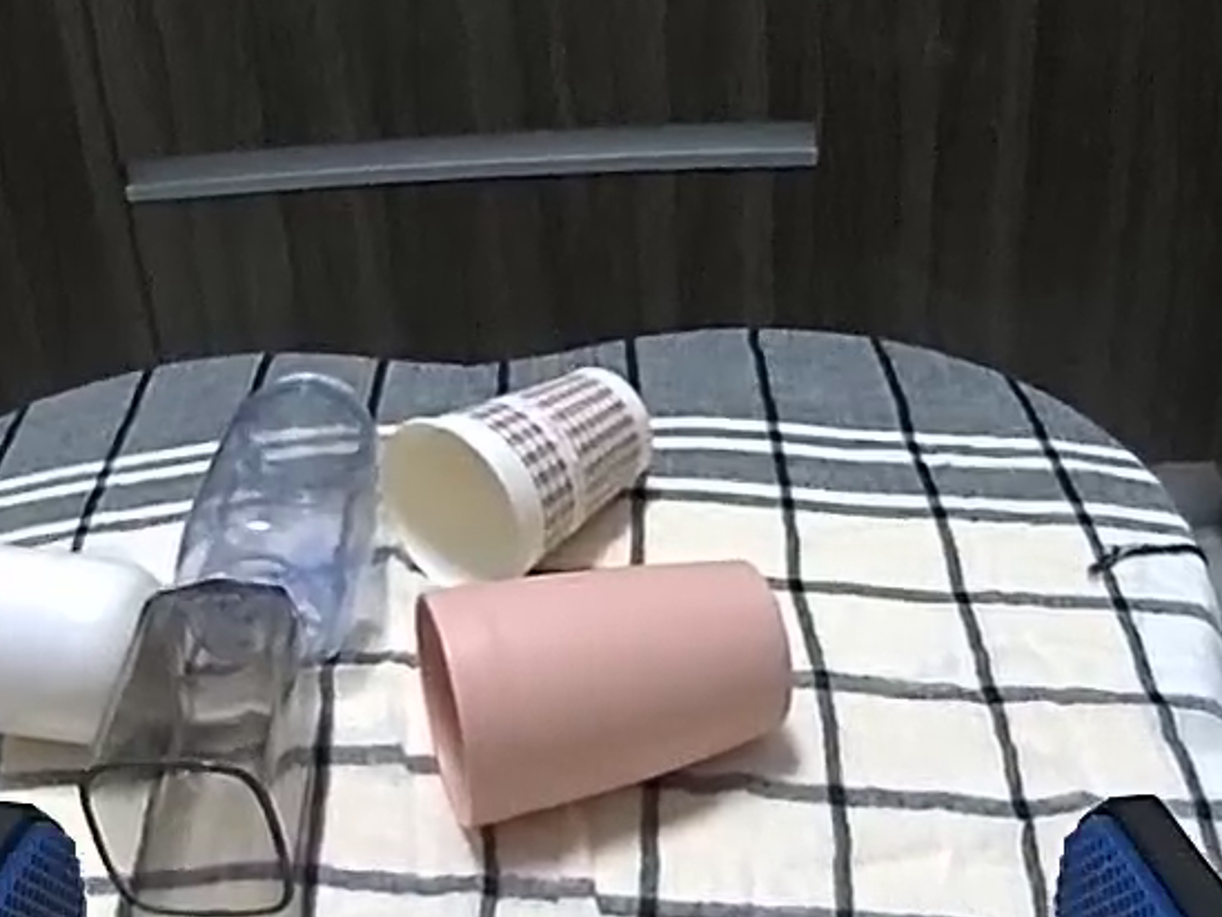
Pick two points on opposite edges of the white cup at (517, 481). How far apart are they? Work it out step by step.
True size: about 10.8 cm
Edge pixels: (393, 520), (652, 439)
Apparent size = sqrt((652 - 393)^2 + (520 - 439)^2) = 271 px
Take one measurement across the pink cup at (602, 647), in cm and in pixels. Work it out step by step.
True size: about 6.6 cm
Edge pixels: (588, 570), (627, 785)
Apparent size = sqrt((627 - 588)^2 + (785 - 570)^2) = 219 px
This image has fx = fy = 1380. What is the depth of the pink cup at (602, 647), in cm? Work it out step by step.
Distance from the camera = focal length * true size / apparent size = 1380 * 6.6 / 219 = 41.6 cm
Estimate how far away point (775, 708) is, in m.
0.419
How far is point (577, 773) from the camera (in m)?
0.400
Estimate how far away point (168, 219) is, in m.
1.158
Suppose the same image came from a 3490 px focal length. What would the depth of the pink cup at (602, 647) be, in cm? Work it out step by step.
Distance from the camera = focal length * true size / apparent size = 3490 * 6.6 / 219 = 105.2 cm
